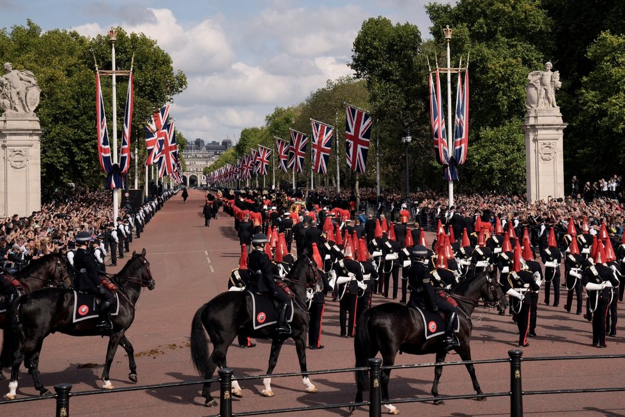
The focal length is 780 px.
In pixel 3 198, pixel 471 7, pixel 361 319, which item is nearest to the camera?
pixel 361 319

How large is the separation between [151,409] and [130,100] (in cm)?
2577

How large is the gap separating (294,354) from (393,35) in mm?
45923

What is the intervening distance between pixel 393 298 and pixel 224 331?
9.78 meters

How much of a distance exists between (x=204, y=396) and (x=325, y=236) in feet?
47.7

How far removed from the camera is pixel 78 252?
12.8m

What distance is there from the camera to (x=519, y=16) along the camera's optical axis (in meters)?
45.1

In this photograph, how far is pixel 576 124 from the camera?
41969 mm

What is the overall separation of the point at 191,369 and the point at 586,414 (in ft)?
21.3

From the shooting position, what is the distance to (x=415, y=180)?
63.5m

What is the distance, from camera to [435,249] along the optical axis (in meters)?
20.0

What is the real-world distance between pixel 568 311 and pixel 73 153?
127 feet

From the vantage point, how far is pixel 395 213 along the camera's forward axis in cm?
4916

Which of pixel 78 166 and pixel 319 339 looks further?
pixel 78 166

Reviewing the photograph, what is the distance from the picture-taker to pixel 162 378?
1284 centimetres

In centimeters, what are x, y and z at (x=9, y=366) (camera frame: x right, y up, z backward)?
(-513, -267, -1327)

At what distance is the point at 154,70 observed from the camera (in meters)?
70.6

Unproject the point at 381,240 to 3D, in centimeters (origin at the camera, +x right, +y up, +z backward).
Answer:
(191, -90, -2175)

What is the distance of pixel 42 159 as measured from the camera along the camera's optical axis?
49.8 m

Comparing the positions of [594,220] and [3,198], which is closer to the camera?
[594,220]

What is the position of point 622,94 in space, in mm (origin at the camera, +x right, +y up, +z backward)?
(15157, 5584, -38375)

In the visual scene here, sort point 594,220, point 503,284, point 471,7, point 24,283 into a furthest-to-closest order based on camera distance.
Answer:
point 471,7 > point 594,220 > point 503,284 > point 24,283

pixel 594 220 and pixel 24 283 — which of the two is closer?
pixel 24 283
